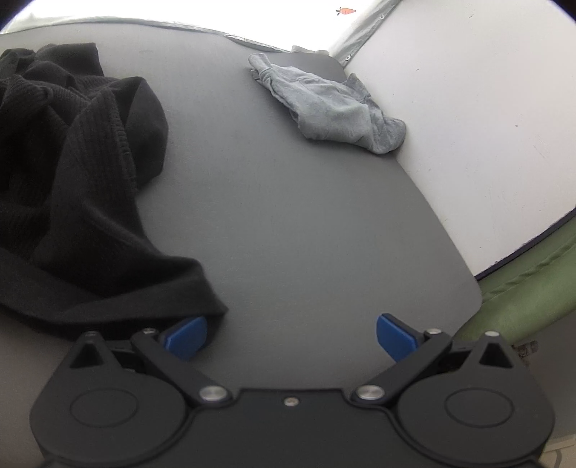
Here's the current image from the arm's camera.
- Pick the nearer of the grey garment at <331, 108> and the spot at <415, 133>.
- The grey garment at <331, 108>
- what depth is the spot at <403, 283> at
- ~0.339 m
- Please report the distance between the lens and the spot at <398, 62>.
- ~0.536 m
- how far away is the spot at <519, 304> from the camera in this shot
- ~0.420 m
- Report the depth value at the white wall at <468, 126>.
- ~0.439 m
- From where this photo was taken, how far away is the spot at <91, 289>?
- ~0.145 m
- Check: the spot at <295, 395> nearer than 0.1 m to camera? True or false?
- True
